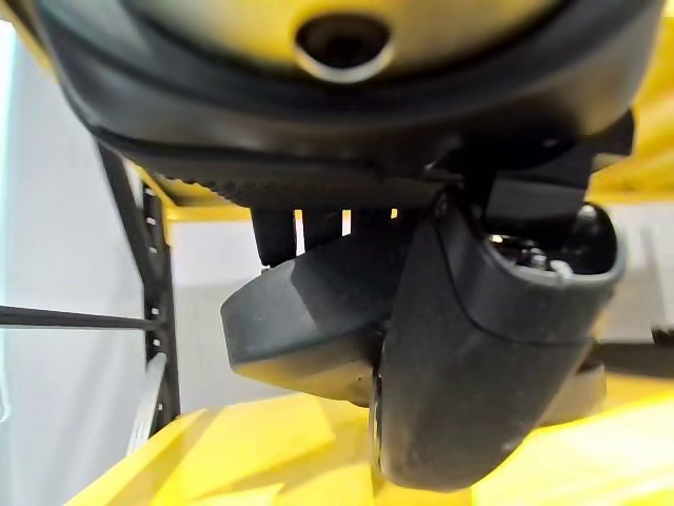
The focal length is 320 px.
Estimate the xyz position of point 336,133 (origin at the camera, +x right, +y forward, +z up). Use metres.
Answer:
(-0.002, 0.051, 0.022)

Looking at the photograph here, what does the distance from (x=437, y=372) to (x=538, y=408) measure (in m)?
0.022

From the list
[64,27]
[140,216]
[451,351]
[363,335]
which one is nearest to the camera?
[64,27]

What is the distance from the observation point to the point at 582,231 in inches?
2.45

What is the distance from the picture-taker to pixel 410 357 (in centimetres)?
7.3

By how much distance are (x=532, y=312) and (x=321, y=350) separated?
55 mm

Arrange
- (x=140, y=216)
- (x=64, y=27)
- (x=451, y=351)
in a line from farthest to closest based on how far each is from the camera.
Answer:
(x=140, y=216)
(x=451, y=351)
(x=64, y=27)

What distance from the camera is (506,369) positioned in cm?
6.1

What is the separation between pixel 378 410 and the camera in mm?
93

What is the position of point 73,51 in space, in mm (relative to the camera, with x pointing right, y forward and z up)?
(-39, 44, 31)

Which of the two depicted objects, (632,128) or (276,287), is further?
(276,287)

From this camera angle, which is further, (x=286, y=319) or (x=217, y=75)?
(x=286, y=319)

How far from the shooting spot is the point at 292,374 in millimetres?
101

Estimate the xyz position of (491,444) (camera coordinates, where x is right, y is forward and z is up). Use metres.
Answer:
(0.033, 0.074, -0.040)

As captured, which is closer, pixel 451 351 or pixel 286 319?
pixel 451 351

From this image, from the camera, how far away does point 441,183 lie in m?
0.065

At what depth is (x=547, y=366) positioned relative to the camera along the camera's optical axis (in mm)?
60

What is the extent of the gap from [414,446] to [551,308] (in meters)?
0.050

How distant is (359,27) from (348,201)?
0.038 meters

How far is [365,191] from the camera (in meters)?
0.069

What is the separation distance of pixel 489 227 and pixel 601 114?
0.081ft

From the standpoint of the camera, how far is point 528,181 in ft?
0.184

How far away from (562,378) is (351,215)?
0.065m
